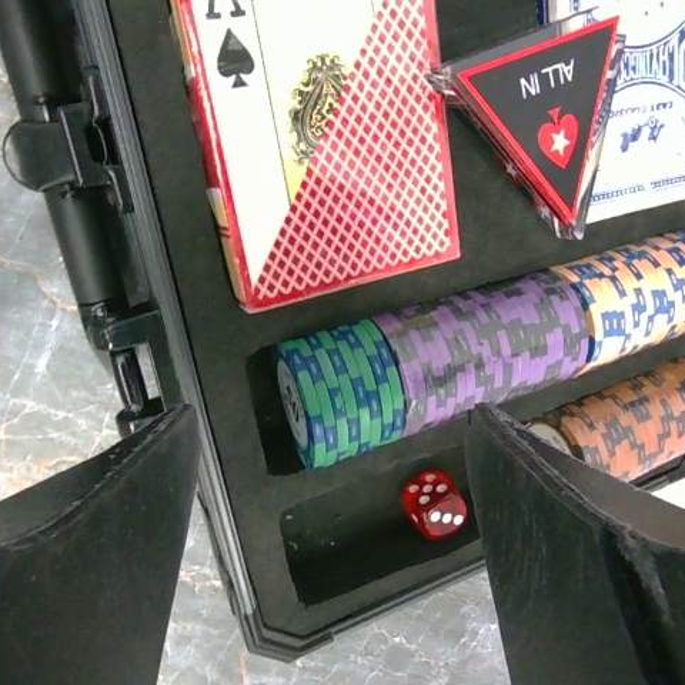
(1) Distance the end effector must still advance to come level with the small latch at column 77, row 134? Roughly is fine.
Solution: roughly 5 cm
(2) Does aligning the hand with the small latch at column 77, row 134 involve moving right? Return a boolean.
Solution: false
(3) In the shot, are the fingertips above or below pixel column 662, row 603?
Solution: above
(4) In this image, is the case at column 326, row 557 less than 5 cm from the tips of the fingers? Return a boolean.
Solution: false
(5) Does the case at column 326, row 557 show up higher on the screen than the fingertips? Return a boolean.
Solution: false
